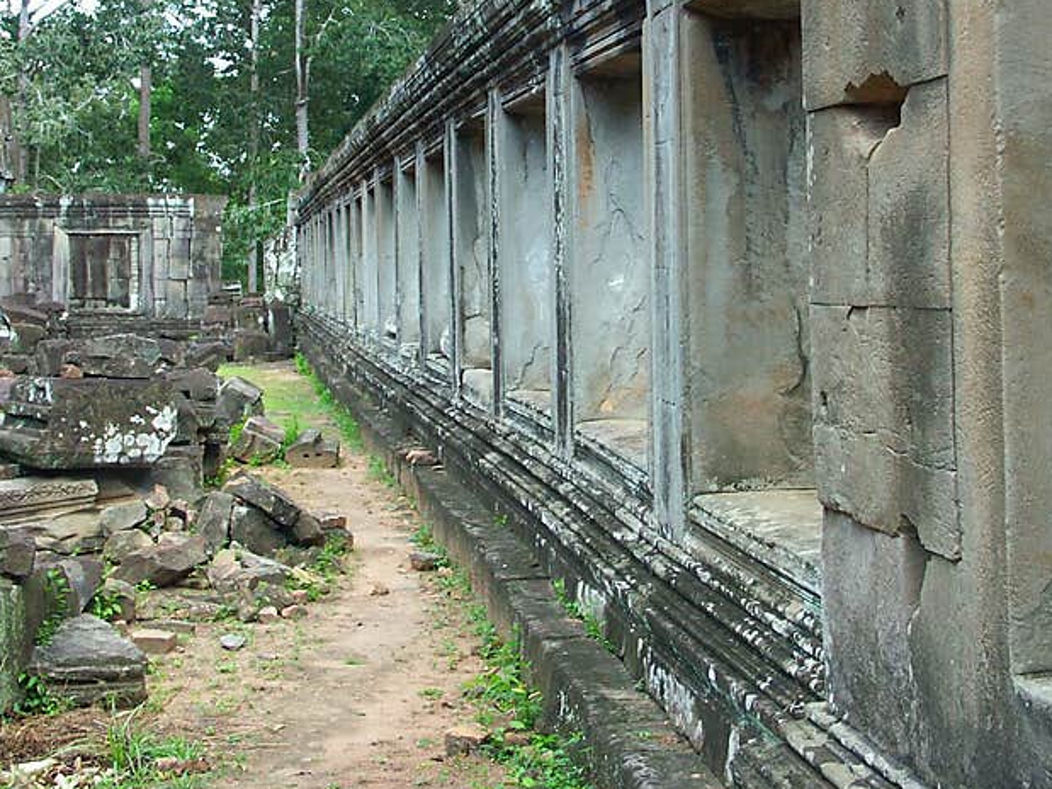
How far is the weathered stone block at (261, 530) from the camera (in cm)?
871.1
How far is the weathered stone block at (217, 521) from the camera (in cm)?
863.7
